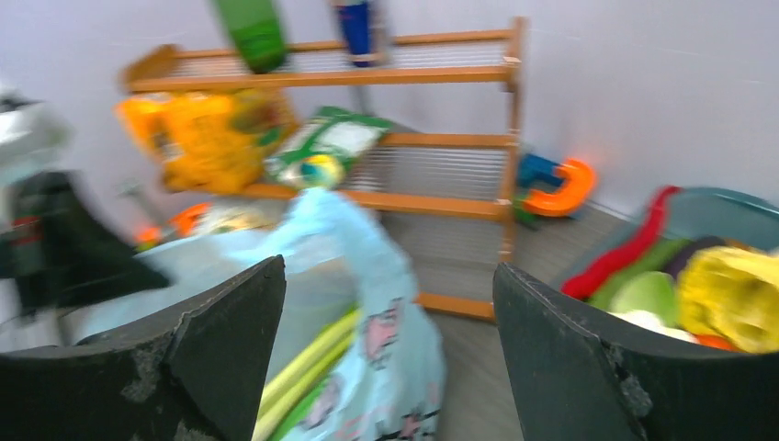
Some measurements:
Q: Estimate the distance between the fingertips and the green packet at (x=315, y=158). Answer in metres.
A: 0.383 meters
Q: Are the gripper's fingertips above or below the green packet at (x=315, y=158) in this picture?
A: below
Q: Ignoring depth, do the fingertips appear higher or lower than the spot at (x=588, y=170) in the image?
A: lower
